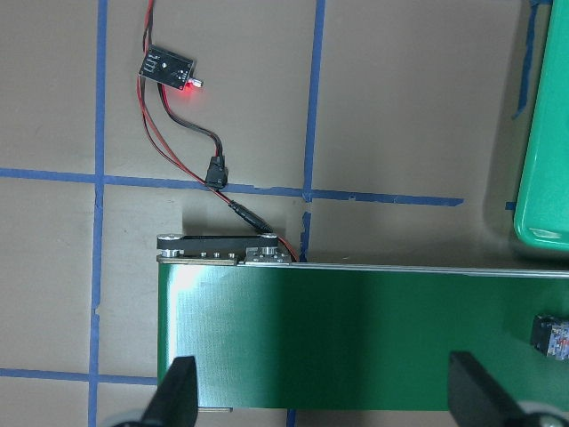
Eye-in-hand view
From where this photo was taken, how far away is point (x=44, y=413)?
Answer: 49.7 cm
How far from the camera would you say point (x=259, y=385) is?
Answer: 42.4 cm
How far away from the viewer does point (x=444, y=195) sit?
Answer: 48.6 cm
In terms of distance from the camera, does point (x=134, y=355) exceed point (x=551, y=292)? Return a boolean.
Answer: True
What's the depth of point (x=33, y=85) in this frame?
Answer: 46.0 cm
